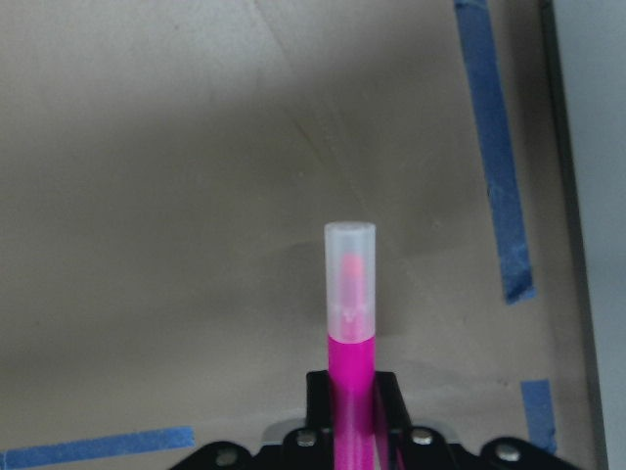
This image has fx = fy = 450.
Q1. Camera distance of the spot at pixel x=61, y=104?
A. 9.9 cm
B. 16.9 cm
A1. B.

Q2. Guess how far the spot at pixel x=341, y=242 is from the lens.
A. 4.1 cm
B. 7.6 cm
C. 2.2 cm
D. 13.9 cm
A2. D.

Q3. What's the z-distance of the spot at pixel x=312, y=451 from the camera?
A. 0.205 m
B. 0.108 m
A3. B.

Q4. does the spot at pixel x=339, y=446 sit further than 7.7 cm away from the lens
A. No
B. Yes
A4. B.

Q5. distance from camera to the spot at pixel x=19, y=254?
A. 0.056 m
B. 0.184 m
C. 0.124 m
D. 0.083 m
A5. B.

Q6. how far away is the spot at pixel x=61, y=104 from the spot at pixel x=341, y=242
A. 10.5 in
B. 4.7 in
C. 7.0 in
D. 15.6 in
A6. B.

